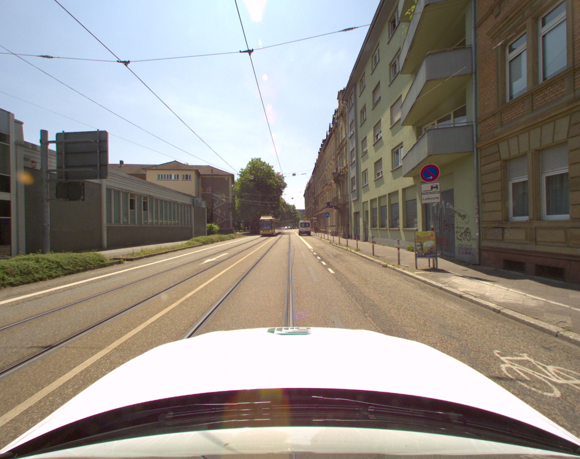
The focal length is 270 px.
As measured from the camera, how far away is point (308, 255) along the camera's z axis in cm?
1473

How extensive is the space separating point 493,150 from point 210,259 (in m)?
12.1

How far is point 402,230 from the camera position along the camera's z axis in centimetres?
1586

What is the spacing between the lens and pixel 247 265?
433 inches

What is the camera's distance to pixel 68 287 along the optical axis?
23.5 ft

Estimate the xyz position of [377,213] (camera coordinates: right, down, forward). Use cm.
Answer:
(660, -123, 2027)

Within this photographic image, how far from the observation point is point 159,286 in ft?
23.2

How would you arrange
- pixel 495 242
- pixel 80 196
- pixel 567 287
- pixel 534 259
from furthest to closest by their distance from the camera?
pixel 80 196 > pixel 495 242 > pixel 534 259 > pixel 567 287

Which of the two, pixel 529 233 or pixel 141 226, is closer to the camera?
pixel 529 233

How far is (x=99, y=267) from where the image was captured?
11184 millimetres

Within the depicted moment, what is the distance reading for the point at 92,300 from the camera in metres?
5.76

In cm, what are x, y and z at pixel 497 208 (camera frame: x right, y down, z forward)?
(661, -68, 860)

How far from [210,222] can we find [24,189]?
113ft

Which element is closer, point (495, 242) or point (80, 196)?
point (495, 242)

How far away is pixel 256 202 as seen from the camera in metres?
58.0

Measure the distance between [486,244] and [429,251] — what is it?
4.21 metres

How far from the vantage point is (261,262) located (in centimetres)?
1183

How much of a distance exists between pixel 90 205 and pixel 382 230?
20.2m

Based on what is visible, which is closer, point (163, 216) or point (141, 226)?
point (141, 226)

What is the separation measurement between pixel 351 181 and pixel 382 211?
8515 mm

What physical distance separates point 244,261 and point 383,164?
12.4 m

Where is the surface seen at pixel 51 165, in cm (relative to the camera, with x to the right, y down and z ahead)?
(-1354, -358, 1480)

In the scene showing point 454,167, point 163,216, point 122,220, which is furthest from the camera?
point 163,216
